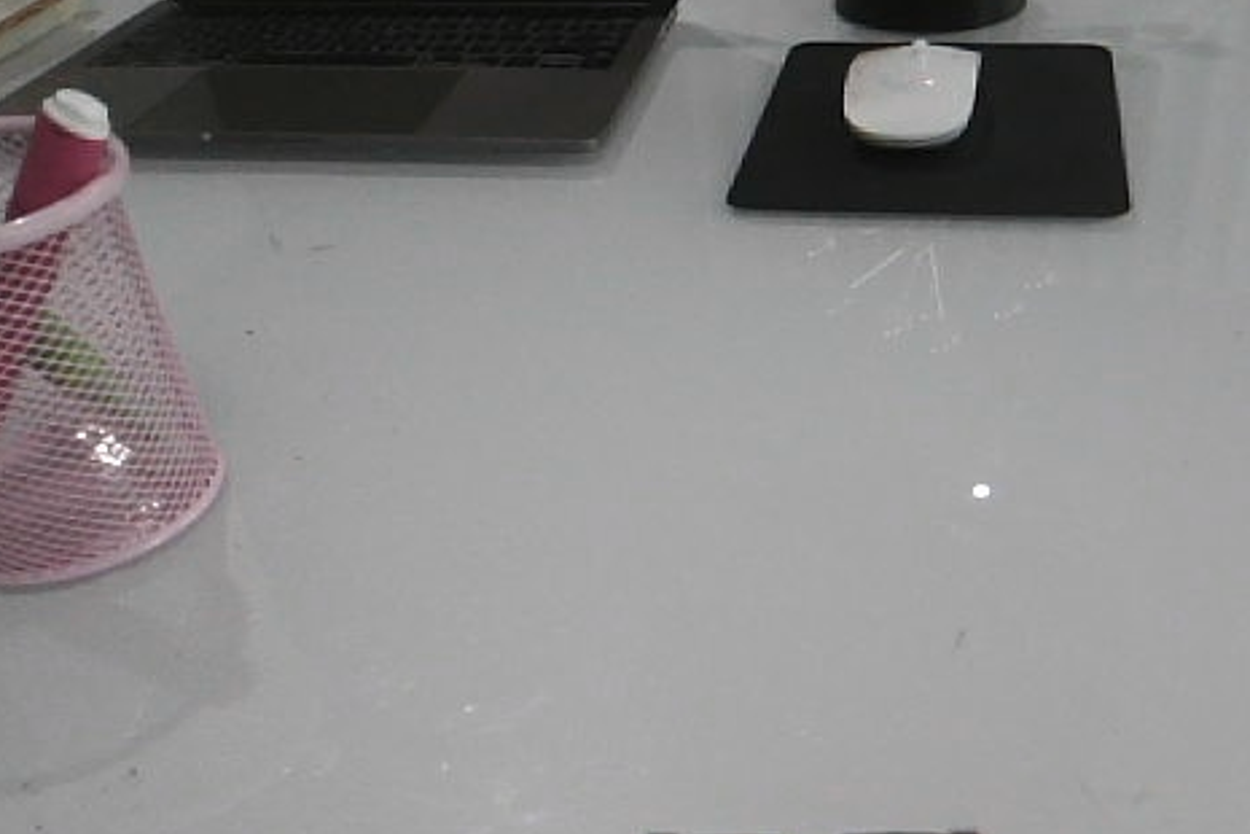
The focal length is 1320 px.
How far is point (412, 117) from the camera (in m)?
0.613
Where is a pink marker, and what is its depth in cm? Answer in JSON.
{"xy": [60, 162], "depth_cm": 32.5}
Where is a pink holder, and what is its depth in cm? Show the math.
Pixel: (60, 423)
Edge pixels: (83, 92), (83, 577)
Apparent size = 577 − 92 = 485 px
True size ≈ 12.7 cm
Distance from the camera = focal length × true size / apparent size = 1320 × 12.7 / 485 = 34.6 cm
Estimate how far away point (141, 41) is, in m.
0.710
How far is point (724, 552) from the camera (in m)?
0.370
